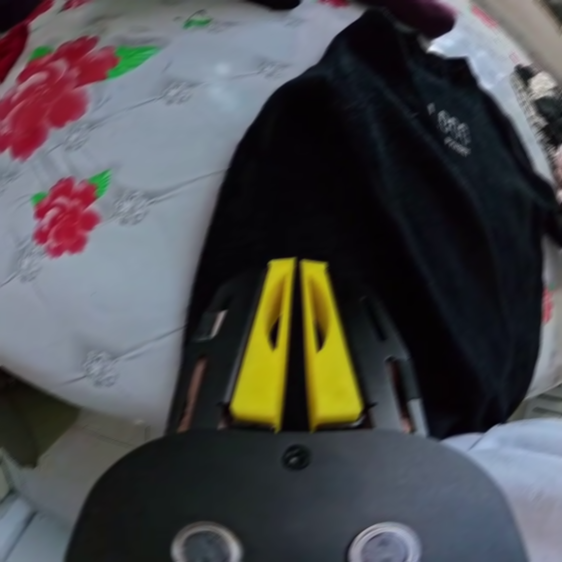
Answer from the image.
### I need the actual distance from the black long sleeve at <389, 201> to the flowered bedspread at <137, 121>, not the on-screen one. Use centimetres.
29.5

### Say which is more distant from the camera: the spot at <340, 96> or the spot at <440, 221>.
spot at <440, 221>

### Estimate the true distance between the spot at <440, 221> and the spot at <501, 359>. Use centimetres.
22.8

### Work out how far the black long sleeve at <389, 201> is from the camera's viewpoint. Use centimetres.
24.3

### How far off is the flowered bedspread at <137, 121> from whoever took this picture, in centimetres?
21.9

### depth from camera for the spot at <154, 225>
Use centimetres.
21.9

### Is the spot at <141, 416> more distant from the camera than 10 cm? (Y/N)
Y

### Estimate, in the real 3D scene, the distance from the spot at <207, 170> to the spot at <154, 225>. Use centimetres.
7.6

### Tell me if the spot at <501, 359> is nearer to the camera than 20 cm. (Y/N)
N

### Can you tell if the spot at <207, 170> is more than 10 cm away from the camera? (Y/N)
Y

